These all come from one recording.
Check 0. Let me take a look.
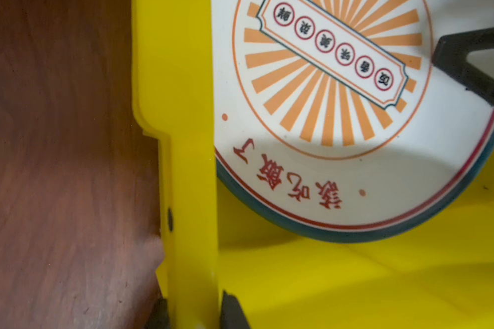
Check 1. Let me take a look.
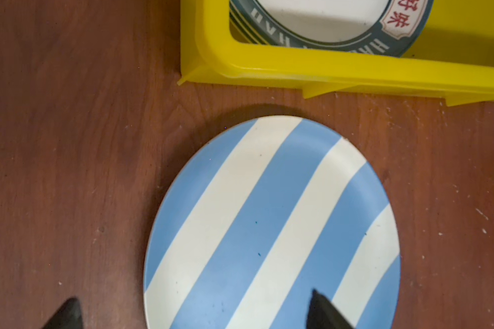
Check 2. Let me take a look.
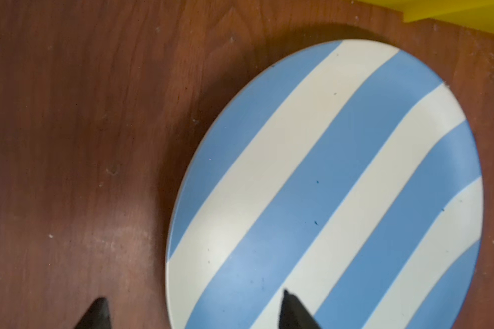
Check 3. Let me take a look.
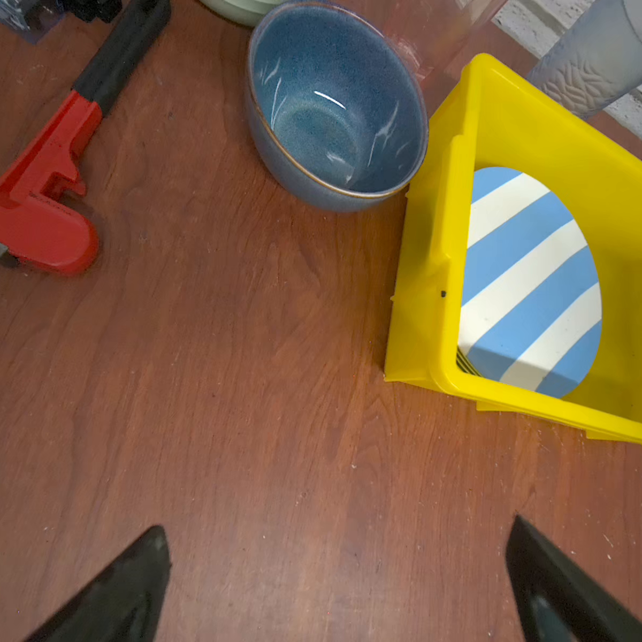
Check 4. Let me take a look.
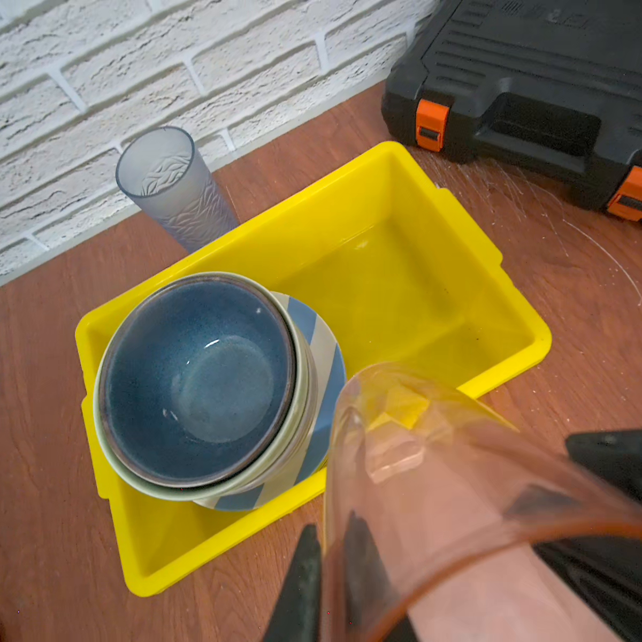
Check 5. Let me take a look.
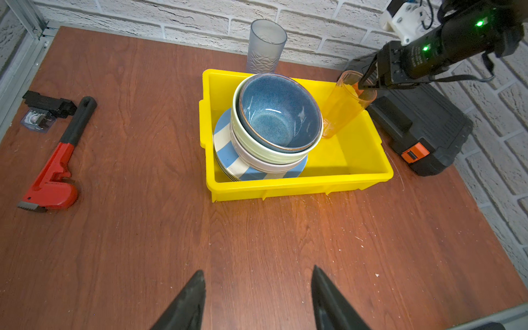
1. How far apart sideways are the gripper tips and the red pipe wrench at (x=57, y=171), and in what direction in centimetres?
Left by 32.7cm
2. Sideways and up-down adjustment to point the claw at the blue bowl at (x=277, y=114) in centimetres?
Right by 3.9cm; up by 1.8cm
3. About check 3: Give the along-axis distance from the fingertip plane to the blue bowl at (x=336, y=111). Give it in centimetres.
About 30.6cm
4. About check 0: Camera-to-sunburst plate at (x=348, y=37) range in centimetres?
About 20.4cm
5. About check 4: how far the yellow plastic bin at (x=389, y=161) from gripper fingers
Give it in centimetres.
About 35.4cm
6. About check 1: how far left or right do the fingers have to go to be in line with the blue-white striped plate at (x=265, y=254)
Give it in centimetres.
Right by 5.3cm
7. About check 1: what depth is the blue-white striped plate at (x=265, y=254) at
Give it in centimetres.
About 24.8cm
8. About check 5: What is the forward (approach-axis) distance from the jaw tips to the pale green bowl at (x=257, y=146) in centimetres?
About 19.6cm
